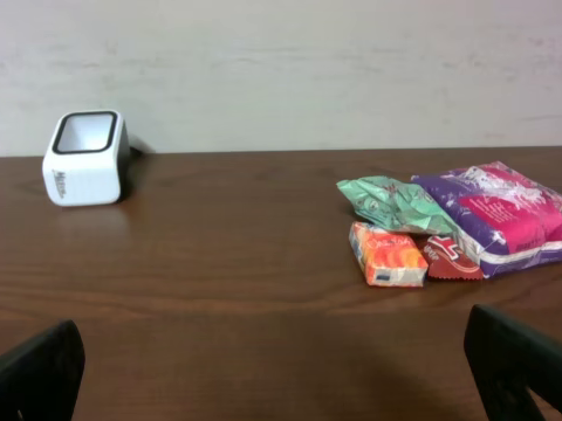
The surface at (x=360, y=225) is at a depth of 38.9cm.
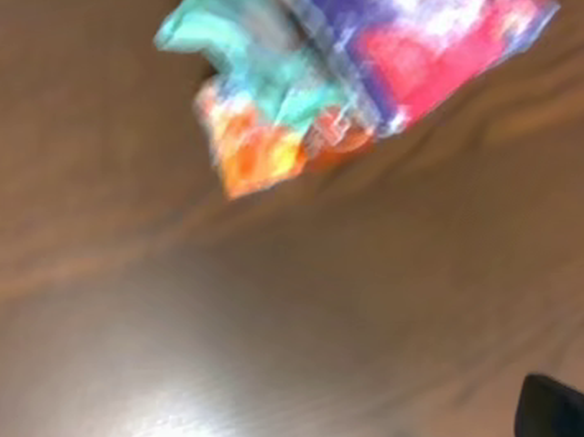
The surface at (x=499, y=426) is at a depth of 41.3cm.
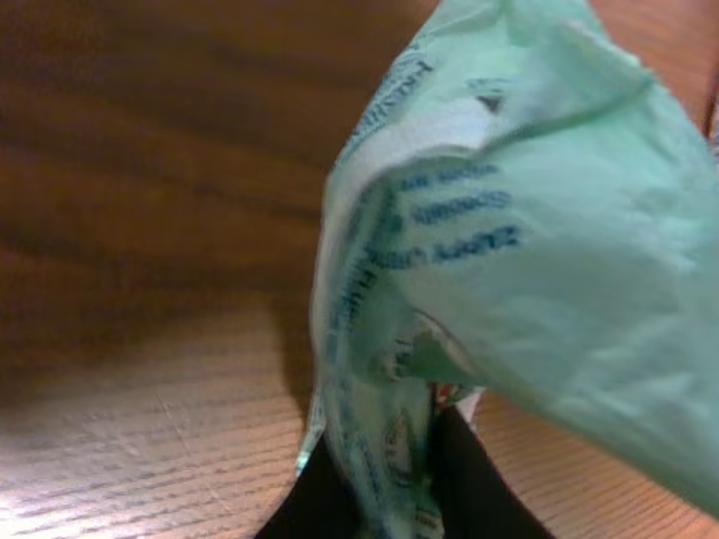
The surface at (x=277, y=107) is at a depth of 12.5cm.
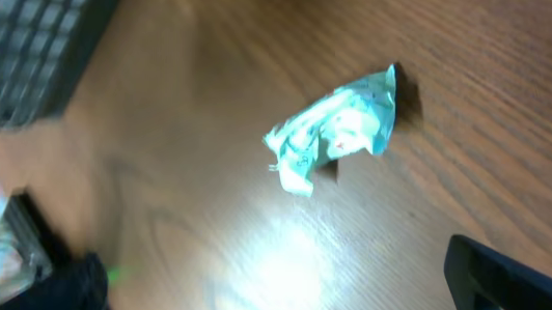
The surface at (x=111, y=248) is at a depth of 44.2cm.
